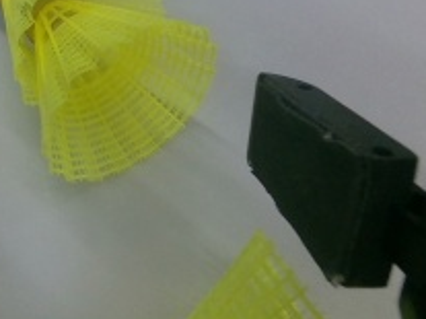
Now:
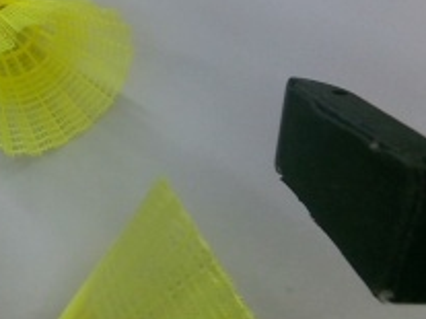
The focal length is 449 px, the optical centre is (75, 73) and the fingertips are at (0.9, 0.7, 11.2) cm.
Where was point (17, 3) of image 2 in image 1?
[88, 10]
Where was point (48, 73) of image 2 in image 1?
[111, 87]
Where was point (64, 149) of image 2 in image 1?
[126, 175]
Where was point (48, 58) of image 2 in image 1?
[111, 71]
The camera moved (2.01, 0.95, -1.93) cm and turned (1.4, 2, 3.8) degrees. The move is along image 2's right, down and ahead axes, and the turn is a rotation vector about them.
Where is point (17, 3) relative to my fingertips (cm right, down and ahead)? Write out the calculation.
Same point in image 1: (88, 10)
Lens distortion: small
Without the rotation = (88, 10) rotated by (-1.4, -2, -3.8) degrees = (68, 21)
Disparity in x = 68 - 17 = 51 px
Pixels from centre = 68 - 75 = -7 px
Depth = (focal length · move right - pixels from centre · move ahead) / disparity = (449 · 2.01 - (-7) · (-1.93)) / 51 = (902.49 - 13.51) / 51 = 888.98 / 51 = 17.4 cm
Right of the camera = (x - centre x) · depth / focal length = (17 - 75) · 17.4 / 449 = -2.2 cm
Down from the camera = (y - centre y) · depth / focal length = (3 - 73) · 17.4 / 449 = -2.7 cm
From the fingertips = (right, down, depth) - fingertips = (-2.2, -2.7, 17.4) - (0.9, 0.7, 11.2) = (-3.1, -3.4, 6.2) cm
Between the fingers? no
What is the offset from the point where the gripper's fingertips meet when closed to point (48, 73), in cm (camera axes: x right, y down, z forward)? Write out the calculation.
Same point in image 1: (111, 87)
Lens distortion: small
Without the rotation = (111, 87) rotated by (-1.4, -2, -3.8) degrees = (97, 96)
Disparity in x = 97 - 48 = 49 px
Pixels from centre = 97 - 75 = 22 px
Depth = (focal length · move right - pixels from centre · move ahead) / disparity = (449 · 2.01 - 22 · (-1.93)) / 49 = (902.49 - (-42.46)) / 49 = 944.95 / 49 = 19.3 cm
Right of the camera = (x - centre x) · depth / focal length = (48 - 75) · 19.3 / 449 = -1.2 cm
Down from the camera = (y - centre y) · depth / focal length = (73 - 73) · 19.3 / 449 = 0.0 cm
From the fingertips = (right, down, depth) - fingertips = (-1.2, 0.0, 19.3) - (0.9, 0.7, 11.2) = (-2.1, -0.7, 8.1) cm
Between the fingers? no
